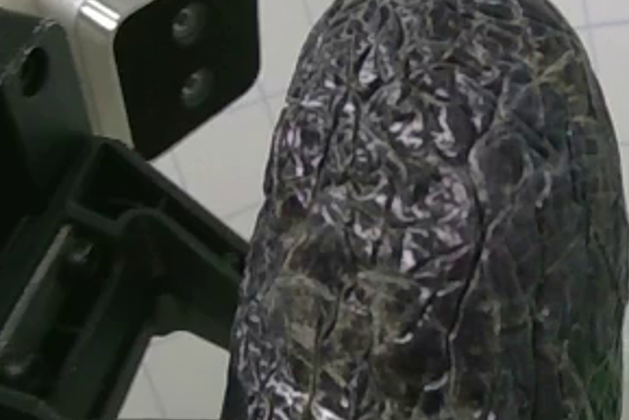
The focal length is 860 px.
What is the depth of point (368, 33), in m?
0.080
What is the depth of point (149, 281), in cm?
15.2
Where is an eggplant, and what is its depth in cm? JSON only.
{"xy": [423, 397], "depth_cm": 6.9}
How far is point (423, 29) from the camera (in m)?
0.078
